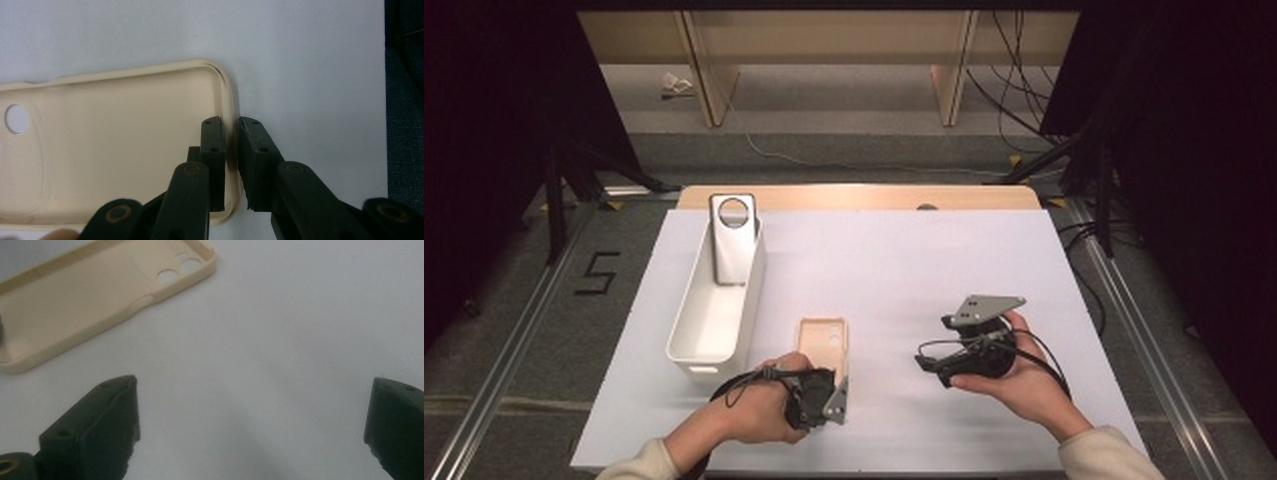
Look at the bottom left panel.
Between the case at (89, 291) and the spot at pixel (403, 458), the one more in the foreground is the spot at pixel (403, 458).
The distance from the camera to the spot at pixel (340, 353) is 19.2 cm.
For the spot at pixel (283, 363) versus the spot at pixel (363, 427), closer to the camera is the spot at pixel (363, 427).
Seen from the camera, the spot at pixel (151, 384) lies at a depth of 18.7 cm.
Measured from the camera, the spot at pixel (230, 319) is 21.2 cm away.
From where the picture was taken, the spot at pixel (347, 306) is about 21.3 cm away.
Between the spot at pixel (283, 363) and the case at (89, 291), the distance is 15.3 cm.
